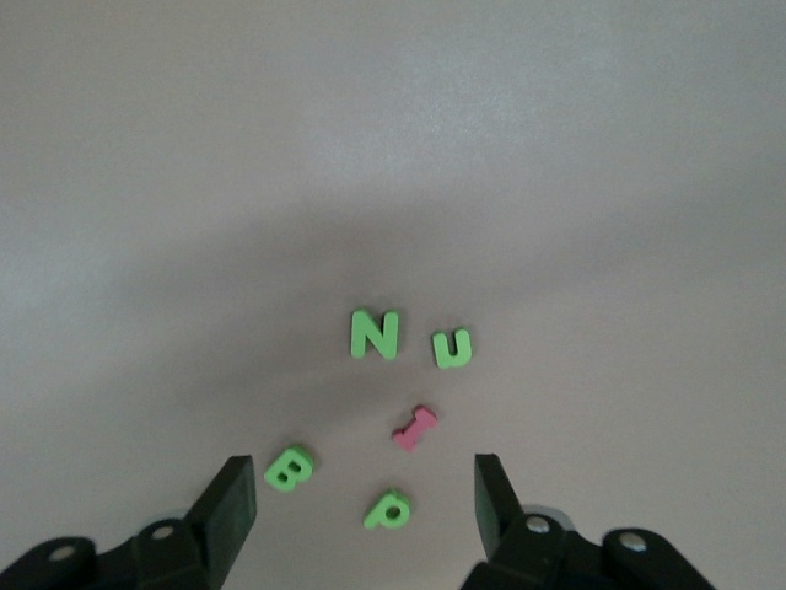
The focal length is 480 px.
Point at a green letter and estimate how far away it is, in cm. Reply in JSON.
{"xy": [383, 338], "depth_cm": 30.6}
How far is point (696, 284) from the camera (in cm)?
30.8
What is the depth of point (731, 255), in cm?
30.4
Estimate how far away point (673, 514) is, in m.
0.348
